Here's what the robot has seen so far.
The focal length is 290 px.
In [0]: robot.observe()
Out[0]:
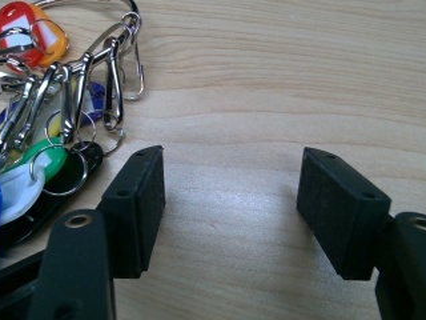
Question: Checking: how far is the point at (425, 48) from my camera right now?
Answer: Roughly 155 millimeters.

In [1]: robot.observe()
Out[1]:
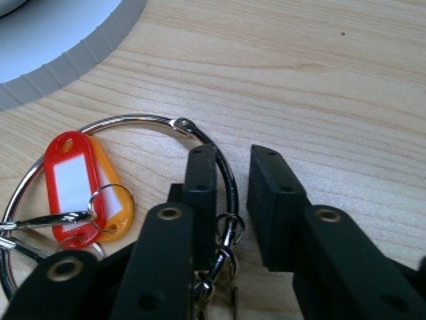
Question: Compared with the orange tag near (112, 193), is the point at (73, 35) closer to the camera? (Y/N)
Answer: N

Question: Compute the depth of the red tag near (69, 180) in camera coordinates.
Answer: Somewhere near 111 millimeters.

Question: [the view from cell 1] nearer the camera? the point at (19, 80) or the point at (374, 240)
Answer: That's the point at (374, 240).

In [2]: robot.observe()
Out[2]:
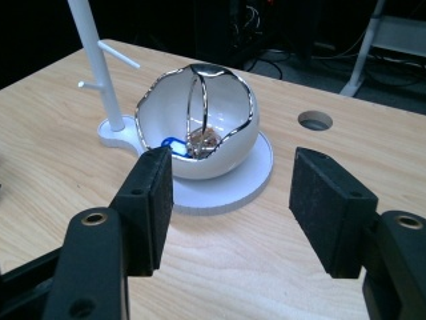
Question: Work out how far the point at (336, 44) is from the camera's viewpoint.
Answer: Estimated at 2009 millimeters.

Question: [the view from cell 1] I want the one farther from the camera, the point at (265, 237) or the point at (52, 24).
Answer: The farther one is the point at (52, 24).

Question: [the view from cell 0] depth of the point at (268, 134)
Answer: Close to 126 millimeters.

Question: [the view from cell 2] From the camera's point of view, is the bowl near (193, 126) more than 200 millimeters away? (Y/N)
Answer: Y

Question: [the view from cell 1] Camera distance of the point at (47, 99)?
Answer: It's about 137 millimeters away.

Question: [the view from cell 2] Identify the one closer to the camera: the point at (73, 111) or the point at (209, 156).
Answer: The point at (209, 156), it seems.

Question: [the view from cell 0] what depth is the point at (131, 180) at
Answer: Somewhere near 73 millimeters.

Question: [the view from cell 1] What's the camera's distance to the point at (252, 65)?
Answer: 137 millimeters from the camera.

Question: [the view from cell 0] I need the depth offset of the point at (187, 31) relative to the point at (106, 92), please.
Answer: The point at (187, 31) sits 37 millimeters further back.

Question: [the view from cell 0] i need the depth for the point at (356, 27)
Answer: 162 millimeters or so.

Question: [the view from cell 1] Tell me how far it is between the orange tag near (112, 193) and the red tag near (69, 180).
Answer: Around 18 millimeters, point to point.

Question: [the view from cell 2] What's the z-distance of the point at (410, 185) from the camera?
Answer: Depth: 335 millimeters.

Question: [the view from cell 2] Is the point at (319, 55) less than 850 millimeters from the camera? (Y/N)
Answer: N

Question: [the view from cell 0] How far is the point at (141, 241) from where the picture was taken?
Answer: It's 70 millimeters away.

